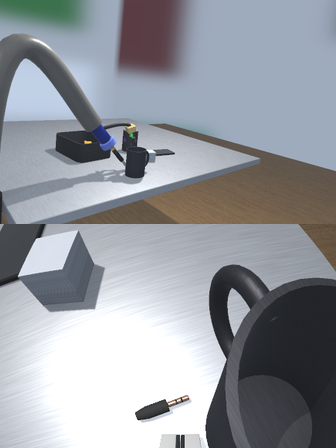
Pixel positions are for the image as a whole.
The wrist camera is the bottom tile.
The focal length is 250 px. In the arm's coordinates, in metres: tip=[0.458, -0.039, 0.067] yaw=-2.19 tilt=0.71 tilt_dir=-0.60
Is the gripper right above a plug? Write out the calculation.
Plug: at (158, 408)
Going straight down, the gripper lands at: (181, 440)
Offset right in the picture ≈ -0.013 m
Offset up in the picture ≈ 0.019 m
Picture right, in the arm's axes = (cos(yaw), sin(yaw)) = (cos(-2.19), sin(-2.19)) = (-0.580, -0.814)
Picture up, in the arm's axes = (-sin(yaw), cos(yaw)) = (0.814, -0.580)
Move = offset right * picture right + offset up * picture up = -0.013 * (-0.580, -0.814) + 0.019 * (0.814, -0.580) = (0.023, 0.000) m
Target = tip + move = (0.458, -0.039) + (0.023, 0.000) = (0.481, -0.039) m
Length of the move = sqrt(0.023^2 + 0.000^2) = 0.023 m
Lined up (within 0.02 m)? 0.023 >= 0.02, so no
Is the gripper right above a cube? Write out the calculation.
Cube: at (58, 269)
Going straight down, the gripper lands at: (181, 440)
Offset right in the picture ≈ -0.082 m
Offset up in the picture ≈ 0.108 m
Picture right, in the arm's axes = (cos(yaw), sin(yaw)) = (cos(-2.19), sin(-2.19)) = (-0.580, -0.814)
Picture up, in the arm's axes = (-sin(yaw), cos(yaw)) = (0.814, -0.580)
Move = offset right * picture right + offset up * picture up = -0.082 * (-0.580, -0.814) + 0.108 * (0.814, -0.580) = (0.135, 0.004) m
Target = tip + move = (0.458, -0.039) + (0.135, 0.004) = (0.593, -0.035) m
Length of the move = sqrt(0.135^2 + 0.004^2) = 0.135 m
Lined up (within 0.02 m)? 0.135 >= 0.02, so no
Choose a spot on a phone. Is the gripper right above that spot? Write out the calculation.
Phone: at (15, 242)
Going straight down, the gripper lands at: (181, 440)
Offset right in the picture ≈ -0.190 m
Offset up in the picture ≈ 0.201 m
Picture right, in the arm's axes = (cos(yaw), sin(yaw)) = (cos(-2.19), sin(-2.19)) = (-0.580, -0.814)
Picture up, in the arm's axes = (-sin(yaw), cos(yaw)) = (0.814, -0.580)
Move = offset right * picture right + offset up * picture up = -0.190 * (-0.580, -0.814) + 0.201 * (0.814, -0.580) = (0.274, 0.038) m
Target = tip + move = (0.458, -0.039) + (0.274, 0.038) = (0.732, -0.001) m
Length of the move = sqrt(0.274^2 + 0.038^2) = 0.277 m
Lined up (within 0.02 m)? 0.277 >= 0.02, so no
